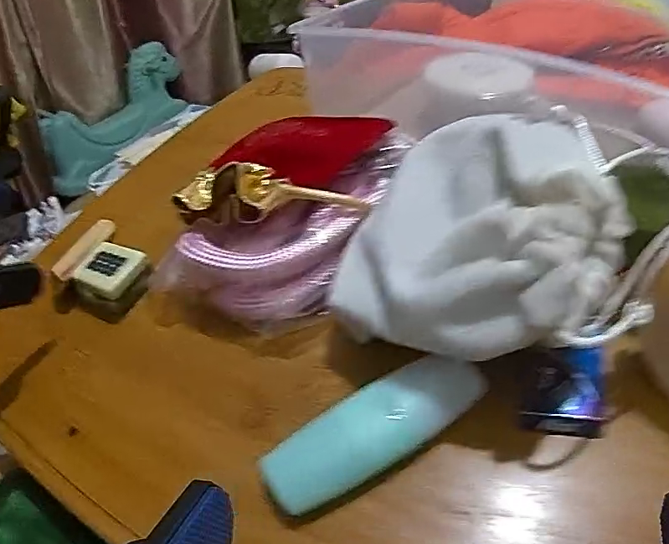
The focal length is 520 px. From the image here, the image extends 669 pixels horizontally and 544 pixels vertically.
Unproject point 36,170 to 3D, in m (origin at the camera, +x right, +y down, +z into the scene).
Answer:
(-1.023, -0.368, 1.527)

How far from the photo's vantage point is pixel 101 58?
166.5 centimetres

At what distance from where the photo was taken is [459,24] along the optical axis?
34.3 cm

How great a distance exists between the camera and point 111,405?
0.183 m

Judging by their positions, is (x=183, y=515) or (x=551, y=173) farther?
(x=551, y=173)

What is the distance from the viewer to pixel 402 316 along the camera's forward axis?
0.144 meters

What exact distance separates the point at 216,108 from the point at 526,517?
34.2 cm

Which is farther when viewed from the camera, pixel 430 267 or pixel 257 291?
pixel 257 291

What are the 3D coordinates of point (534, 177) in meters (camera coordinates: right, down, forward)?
(0.054, -0.027, 0.134)

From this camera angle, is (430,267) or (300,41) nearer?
(430,267)

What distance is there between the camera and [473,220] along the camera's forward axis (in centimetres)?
14.2

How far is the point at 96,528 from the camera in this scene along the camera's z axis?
5.78 inches

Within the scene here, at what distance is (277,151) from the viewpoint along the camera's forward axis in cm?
21.1

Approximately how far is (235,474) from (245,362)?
4.5 cm

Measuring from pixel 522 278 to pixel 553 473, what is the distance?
6.2cm

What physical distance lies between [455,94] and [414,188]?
0.238ft

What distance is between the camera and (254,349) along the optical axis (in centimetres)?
19.1

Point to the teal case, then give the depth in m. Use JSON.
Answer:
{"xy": [368, 432], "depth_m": 0.143}
